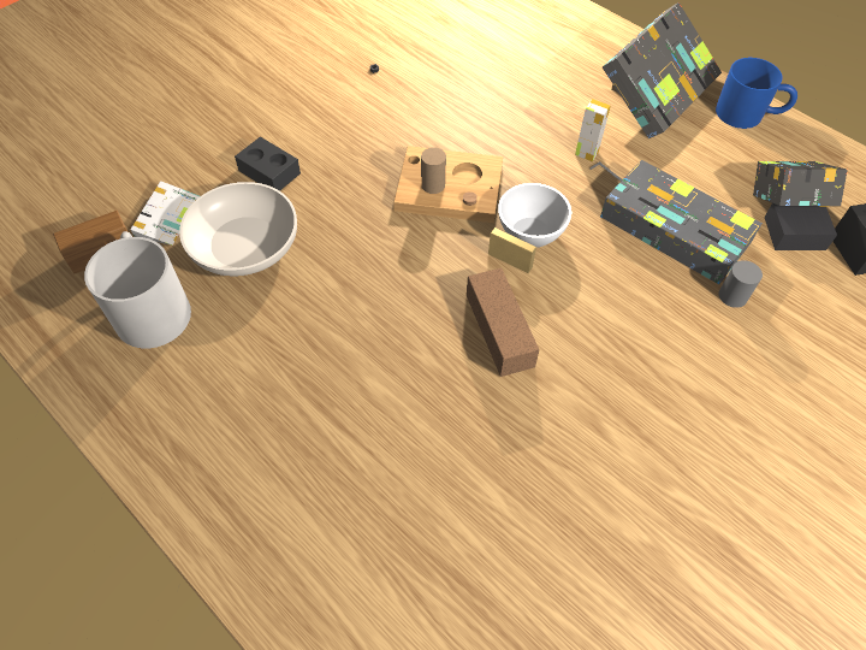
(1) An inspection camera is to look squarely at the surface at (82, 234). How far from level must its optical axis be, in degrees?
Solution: 89 degrees
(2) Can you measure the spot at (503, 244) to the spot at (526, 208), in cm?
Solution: 8.8 centimetres
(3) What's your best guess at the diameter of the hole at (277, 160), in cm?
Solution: 2.5 centimetres
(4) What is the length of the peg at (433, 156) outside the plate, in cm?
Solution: 5.3 centimetres
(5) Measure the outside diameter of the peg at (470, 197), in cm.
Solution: 1.9 centimetres
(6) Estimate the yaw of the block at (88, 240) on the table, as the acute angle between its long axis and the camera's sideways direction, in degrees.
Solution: 29 degrees
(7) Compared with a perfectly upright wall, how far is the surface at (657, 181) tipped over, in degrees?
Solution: 90 degrees
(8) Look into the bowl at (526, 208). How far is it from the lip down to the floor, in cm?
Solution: 4.2 centimetres
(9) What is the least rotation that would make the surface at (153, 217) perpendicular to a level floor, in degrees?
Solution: 74 degrees
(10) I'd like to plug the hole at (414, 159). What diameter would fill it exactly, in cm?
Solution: 1.7 centimetres
